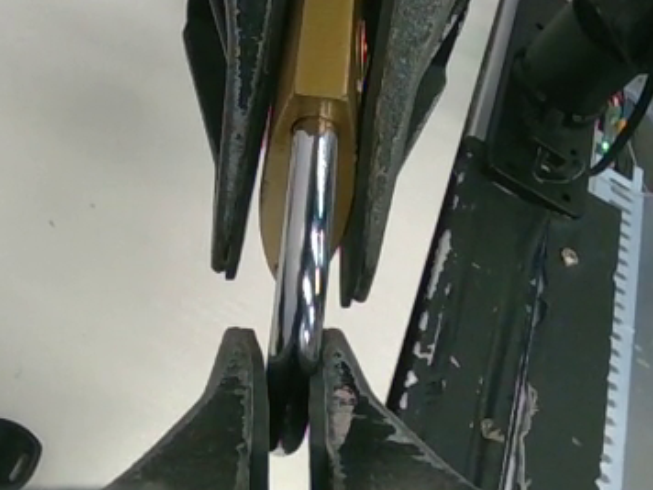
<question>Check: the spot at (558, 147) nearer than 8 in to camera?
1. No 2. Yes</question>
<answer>1. No</answer>
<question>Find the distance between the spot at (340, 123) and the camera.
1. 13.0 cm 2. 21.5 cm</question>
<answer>1. 13.0 cm</answer>
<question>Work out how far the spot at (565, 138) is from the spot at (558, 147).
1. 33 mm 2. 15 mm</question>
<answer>2. 15 mm</answer>
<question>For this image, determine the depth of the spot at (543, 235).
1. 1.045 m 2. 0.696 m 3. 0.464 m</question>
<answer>3. 0.464 m</answer>
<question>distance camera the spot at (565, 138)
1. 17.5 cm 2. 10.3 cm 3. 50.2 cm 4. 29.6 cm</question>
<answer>3. 50.2 cm</answer>
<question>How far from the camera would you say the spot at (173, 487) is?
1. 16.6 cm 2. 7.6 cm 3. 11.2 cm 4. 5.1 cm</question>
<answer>2. 7.6 cm</answer>
